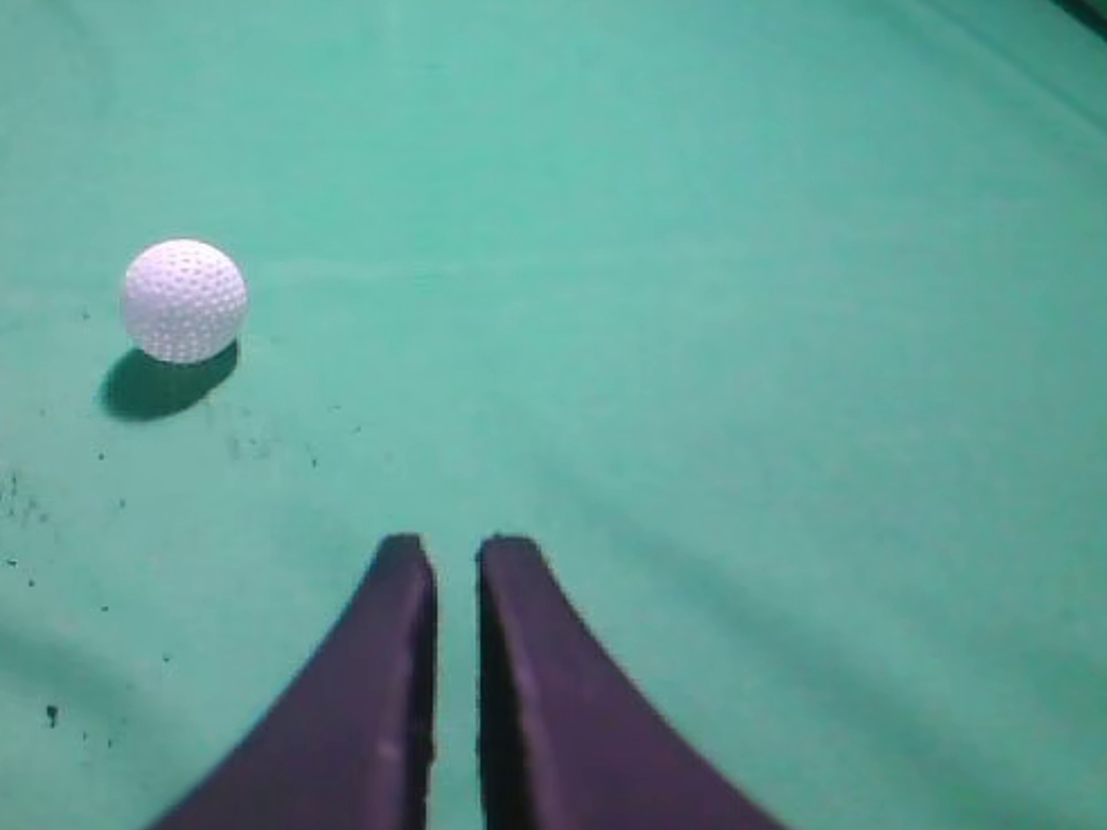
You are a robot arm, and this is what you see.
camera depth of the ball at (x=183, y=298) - 34 cm
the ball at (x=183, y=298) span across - 4 cm
